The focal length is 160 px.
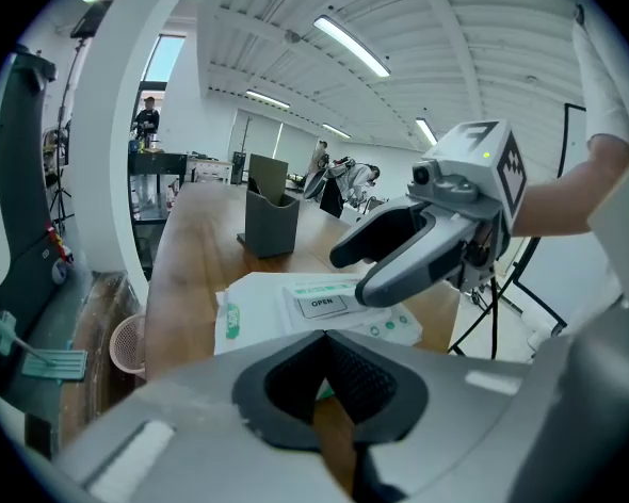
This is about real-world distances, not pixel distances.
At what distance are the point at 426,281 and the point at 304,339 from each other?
3.34 inches

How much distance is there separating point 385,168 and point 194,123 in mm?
5817

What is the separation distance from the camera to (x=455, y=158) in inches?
3.63

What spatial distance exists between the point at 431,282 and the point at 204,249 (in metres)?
0.297

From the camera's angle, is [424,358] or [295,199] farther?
[295,199]

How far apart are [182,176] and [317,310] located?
137.3cm

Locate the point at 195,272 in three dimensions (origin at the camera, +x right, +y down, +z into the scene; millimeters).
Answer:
(-160, 29, 189)

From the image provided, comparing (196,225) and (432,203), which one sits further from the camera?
(196,225)

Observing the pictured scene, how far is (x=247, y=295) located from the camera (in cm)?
13.0

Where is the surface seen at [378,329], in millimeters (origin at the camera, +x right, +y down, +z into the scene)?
(55, 68, 126)

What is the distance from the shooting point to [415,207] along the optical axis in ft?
0.449

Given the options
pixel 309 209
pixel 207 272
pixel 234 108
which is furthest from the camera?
pixel 234 108

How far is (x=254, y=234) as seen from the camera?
256mm

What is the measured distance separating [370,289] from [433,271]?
0.042 meters

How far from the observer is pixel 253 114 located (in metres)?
3.935

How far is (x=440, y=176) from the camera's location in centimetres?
11.4

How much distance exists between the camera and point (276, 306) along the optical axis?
126 mm

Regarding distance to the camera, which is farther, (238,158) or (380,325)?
(238,158)

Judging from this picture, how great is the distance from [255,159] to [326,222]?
1.299 ft

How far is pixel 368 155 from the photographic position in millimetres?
4515

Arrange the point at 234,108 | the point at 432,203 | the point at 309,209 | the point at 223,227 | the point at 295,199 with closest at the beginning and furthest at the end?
the point at 432,203 → the point at 295,199 → the point at 223,227 → the point at 309,209 → the point at 234,108

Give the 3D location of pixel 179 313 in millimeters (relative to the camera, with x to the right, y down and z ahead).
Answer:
(-138, 64, 132)

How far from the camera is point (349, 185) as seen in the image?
1.870 meters
